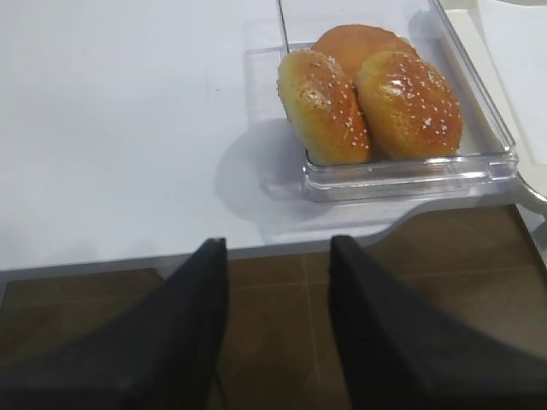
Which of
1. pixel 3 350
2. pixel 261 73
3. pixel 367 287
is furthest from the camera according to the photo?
pixel 3 350

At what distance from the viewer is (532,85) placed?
369 millimetres

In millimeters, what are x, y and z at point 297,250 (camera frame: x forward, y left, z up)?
(281, -15, -44)

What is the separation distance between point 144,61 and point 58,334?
87.6cm

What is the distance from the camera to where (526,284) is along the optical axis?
104.5cm

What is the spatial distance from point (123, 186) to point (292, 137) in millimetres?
133

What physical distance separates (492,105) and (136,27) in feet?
1.10

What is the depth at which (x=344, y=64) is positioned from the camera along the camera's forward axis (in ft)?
1.04

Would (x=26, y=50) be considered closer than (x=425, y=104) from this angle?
No

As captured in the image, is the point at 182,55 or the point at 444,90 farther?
the point at 182,55

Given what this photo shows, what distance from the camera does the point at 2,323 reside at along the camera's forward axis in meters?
1.04

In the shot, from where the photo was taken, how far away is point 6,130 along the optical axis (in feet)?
1.14

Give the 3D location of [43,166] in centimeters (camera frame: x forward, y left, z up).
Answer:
(32.4, 17.7, 1.5)

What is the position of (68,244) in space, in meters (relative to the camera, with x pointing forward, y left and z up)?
(0.283, 0.138, -0.040)

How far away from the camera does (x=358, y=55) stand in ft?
1.05

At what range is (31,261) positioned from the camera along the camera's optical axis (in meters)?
0.28

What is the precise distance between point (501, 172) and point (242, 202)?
6.69 inches

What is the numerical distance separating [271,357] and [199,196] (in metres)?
0.77

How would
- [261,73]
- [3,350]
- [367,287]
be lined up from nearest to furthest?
[367,287] → [261,73] → [3,350]

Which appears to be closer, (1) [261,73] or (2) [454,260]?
(1) [261,73]

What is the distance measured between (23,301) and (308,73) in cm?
111.1

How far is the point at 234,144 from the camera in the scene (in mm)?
330

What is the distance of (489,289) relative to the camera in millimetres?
1037
